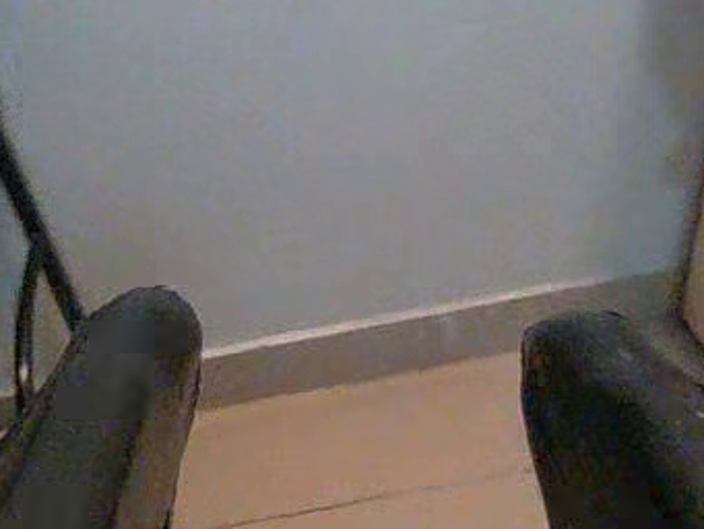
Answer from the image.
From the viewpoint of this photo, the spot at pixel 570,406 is 8.5 centimeters away.
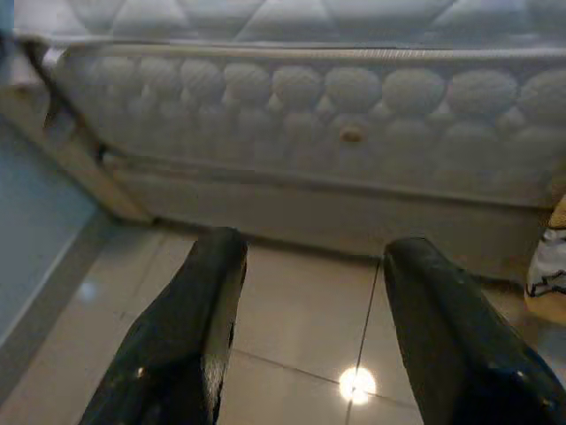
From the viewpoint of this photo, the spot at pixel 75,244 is 89.6 centimeters away.
